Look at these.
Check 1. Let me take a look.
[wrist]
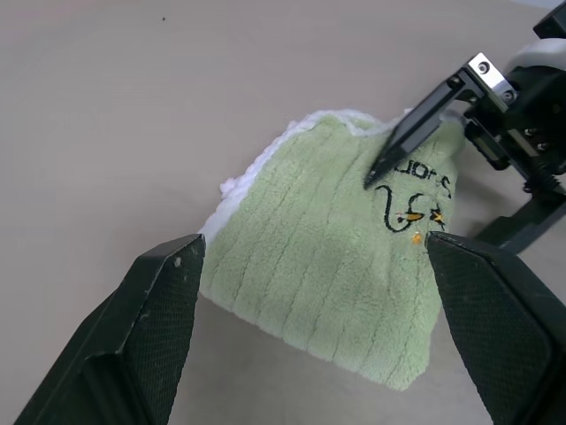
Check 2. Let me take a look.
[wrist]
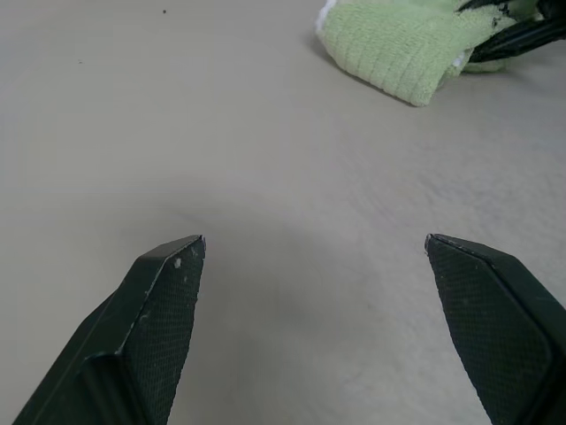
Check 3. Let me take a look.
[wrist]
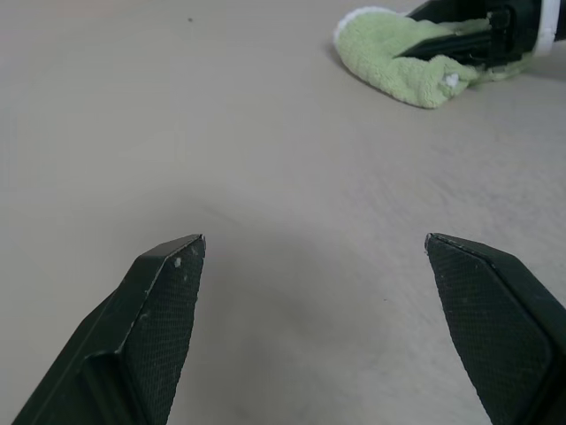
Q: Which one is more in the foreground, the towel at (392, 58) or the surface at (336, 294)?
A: surface at (336, 294)
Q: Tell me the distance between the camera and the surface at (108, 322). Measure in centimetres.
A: 6.2
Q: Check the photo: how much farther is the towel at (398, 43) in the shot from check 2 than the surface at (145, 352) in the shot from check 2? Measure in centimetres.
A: 17.4
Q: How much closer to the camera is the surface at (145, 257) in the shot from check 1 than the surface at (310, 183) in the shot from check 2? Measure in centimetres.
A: 11.9
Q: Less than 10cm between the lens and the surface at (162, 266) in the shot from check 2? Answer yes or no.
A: Yes
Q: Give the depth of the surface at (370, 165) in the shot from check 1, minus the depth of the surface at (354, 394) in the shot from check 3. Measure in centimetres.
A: 6.2
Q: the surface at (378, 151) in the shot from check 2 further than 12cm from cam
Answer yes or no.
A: Yes
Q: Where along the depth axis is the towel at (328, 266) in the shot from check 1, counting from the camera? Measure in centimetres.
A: 15.4
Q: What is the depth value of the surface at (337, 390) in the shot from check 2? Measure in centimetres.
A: 13.2
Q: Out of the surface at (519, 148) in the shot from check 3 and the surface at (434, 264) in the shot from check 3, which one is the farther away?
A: surface at (519, 148) in the shot from check 3
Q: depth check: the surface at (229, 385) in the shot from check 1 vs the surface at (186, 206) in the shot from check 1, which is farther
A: surface at (186, 206) in the shot from check 1
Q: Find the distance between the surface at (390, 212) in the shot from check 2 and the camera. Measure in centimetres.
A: 18.9
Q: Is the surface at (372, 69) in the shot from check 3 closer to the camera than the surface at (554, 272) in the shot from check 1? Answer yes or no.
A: No
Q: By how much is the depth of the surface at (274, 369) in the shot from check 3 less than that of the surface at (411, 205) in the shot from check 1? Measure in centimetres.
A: 4.6
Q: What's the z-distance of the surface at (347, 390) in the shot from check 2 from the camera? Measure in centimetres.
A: 13.2
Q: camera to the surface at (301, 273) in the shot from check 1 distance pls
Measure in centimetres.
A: 15.3
